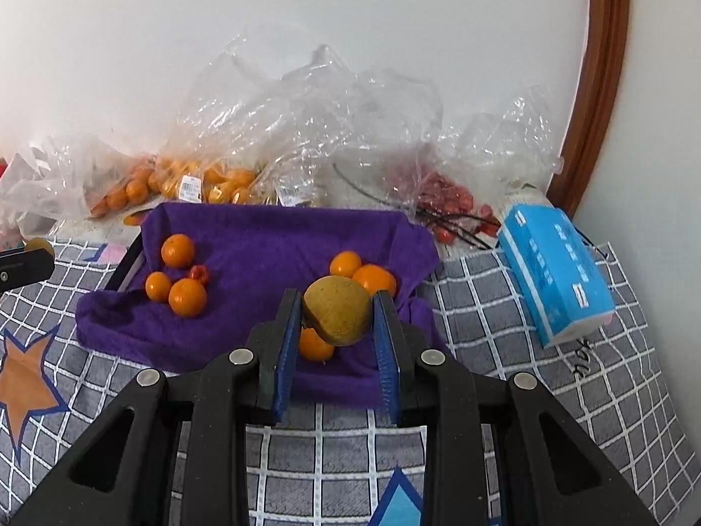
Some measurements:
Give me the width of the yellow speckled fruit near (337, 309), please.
About 2.4 cm.

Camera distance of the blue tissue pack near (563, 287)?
About 22.6 cm.

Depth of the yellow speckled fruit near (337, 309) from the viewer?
About 10.7 cm.

